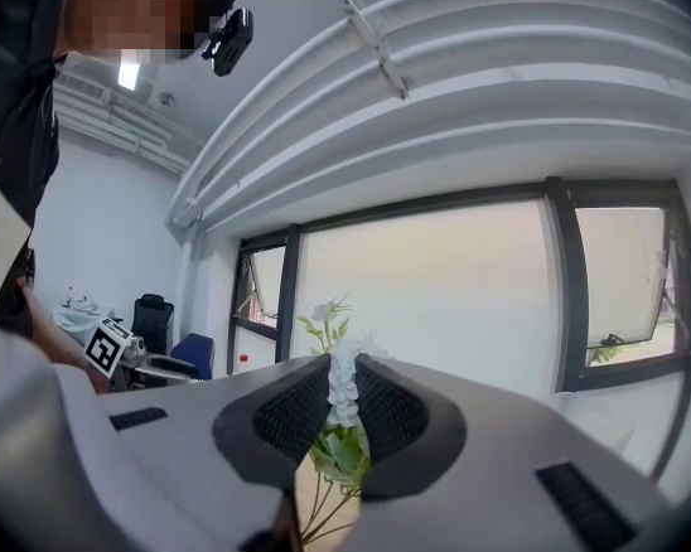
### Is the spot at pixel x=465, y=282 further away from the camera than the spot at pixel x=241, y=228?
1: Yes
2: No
2

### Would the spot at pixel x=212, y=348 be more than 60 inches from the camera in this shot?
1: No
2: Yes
1

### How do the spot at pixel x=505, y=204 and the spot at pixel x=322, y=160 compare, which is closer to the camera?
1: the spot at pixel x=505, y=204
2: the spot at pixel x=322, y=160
1

